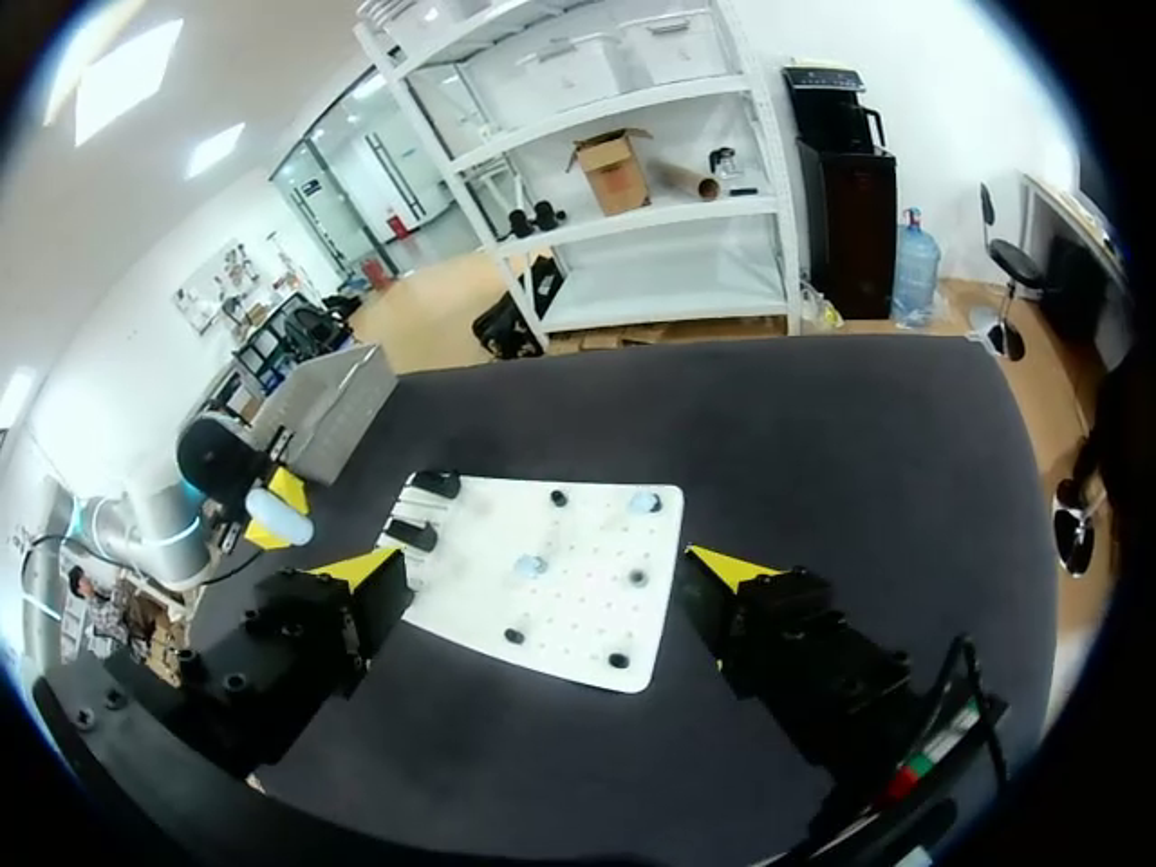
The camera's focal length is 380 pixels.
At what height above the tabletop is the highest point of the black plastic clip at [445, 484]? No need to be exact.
31 mm

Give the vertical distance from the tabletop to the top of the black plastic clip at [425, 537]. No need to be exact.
35 mm

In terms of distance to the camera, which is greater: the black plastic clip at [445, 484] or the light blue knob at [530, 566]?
the black plastic clip

